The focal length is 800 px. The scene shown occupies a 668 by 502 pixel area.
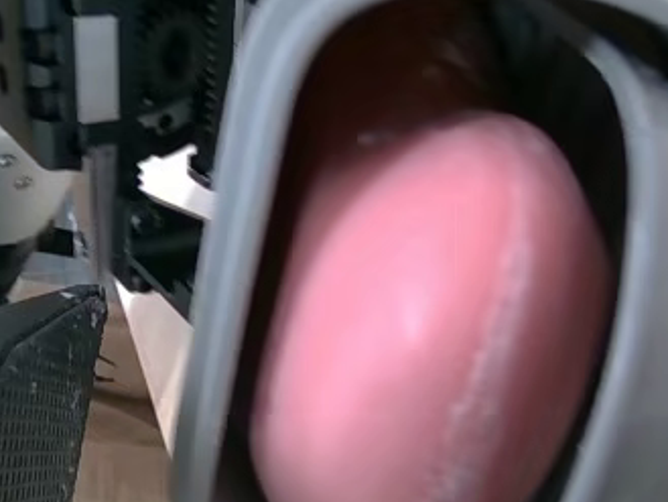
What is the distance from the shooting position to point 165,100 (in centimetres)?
14.2

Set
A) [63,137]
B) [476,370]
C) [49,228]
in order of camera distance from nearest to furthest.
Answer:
[476,370] < [63,137] < [49,228]

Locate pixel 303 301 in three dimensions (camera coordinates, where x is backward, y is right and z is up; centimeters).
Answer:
(-6.3, -0.2, -0.4)

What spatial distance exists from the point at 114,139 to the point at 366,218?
0.09 meters

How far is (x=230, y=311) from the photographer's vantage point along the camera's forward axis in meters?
0.07

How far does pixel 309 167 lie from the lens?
0.217ft

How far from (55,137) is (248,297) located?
0.08 metres

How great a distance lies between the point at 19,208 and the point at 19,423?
18.9 cm

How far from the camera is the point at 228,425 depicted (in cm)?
7.3

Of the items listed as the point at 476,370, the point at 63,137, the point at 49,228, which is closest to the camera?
the point at 476,370

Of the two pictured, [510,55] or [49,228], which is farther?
[49,228]

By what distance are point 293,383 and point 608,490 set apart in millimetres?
26

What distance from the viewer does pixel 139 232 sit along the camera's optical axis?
0.493 feet

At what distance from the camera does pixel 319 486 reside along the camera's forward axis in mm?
61

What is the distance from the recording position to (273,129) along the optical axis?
6.3 centimetres

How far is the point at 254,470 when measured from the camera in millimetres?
71

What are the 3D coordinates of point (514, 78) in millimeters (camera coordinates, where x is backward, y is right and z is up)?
(-70, 16, 15)

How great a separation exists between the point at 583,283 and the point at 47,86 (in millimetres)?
105

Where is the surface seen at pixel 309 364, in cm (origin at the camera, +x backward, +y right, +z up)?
(-6.2, -0.2, -0.9)

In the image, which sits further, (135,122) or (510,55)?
(135,122)

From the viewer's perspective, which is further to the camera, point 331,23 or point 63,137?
point 63,137

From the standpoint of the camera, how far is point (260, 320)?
68mm
